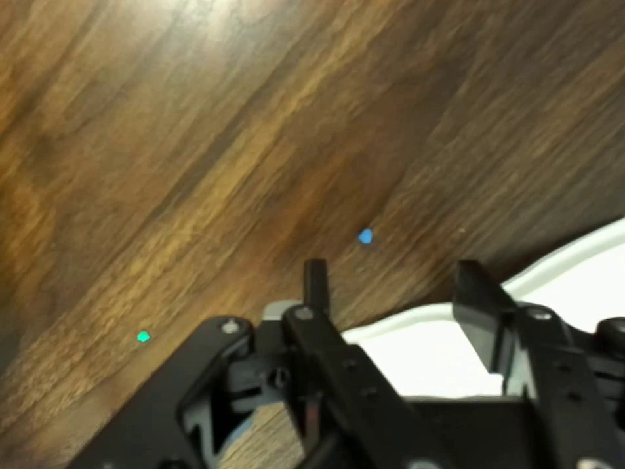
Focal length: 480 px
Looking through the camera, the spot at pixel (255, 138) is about 16.2 cm away.
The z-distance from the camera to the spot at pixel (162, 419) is 8.6 cm.
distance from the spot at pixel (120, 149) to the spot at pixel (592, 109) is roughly 16.0 cm
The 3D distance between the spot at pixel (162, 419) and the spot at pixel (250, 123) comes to 10.3 cm.
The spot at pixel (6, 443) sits 19.2 cm from the camera.
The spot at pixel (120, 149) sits 16.1 cm from the camera.
